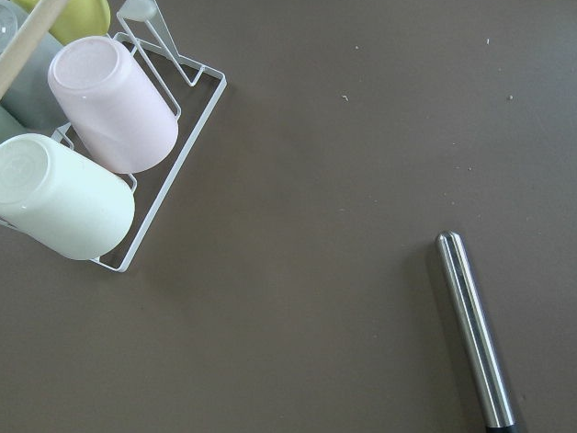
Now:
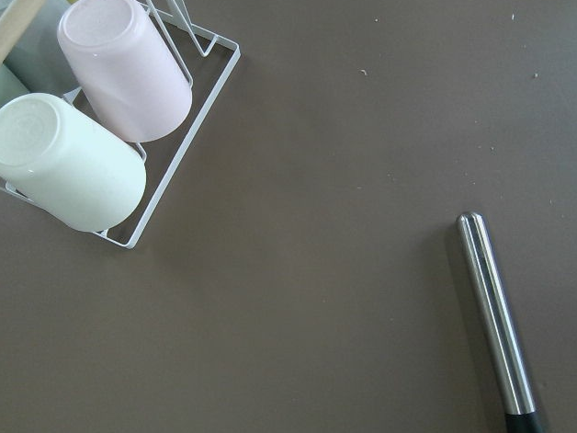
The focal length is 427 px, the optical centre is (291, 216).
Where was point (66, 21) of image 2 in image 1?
[56, 66]
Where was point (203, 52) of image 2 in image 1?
[190, 82]
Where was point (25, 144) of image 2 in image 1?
[18, 183]
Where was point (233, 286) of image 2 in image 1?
[222, 307]
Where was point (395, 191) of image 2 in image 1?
[377, 212]
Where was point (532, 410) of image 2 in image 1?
[511, 423]
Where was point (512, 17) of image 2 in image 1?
[487, 41]
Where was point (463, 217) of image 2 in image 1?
[442, 236]
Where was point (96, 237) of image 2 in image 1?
[89, 263]
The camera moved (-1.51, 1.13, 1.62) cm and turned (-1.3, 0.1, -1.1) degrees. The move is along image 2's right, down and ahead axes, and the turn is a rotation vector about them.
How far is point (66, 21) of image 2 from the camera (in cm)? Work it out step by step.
Match in image 1: (56, 66)
Lens distortion: small
Corrected for the turn = (56, 66) rotated by (1.3, -0.1, 1.1) degrees = (56, 50)
Parallax in y = 50 - 21 = 29 px
Pixels from centre = 50 - 216 = -166 px
Depth = (focal length · move down - pixels from centre · move ahead) / parallax = (427 · 1.13 - (-166) · 1.62) / 29 = (482.51 - (-268.92)) / 29 = 751.43 / 29 = 25.9 cm
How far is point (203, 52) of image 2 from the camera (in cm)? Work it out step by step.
Match in image 1: (190, 82)
Lens distortion: small
Corrected for the turn = (190, 82) rotated by (1.3, -0.1, 1.1) degrees = (191, 69)
Parallax in y = 69 - 52 = 17 px
Pixels from centre = 69 - 216 = -147 px
Depth = (focal length · move down - pixels from centre · move ahead) / parallax = (427 · 1.13 - (-147) · 1.62) / 17 = (482.51 - (-238.14)) / 17 = 720.65 / 17 = 42.4 cm
